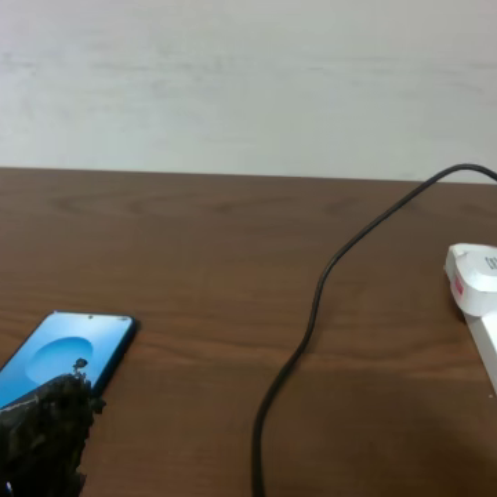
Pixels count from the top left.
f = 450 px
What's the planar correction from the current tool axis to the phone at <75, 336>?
Left: 6.5 in, then down: 5.0 in.
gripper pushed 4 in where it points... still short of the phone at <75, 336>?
Yes.
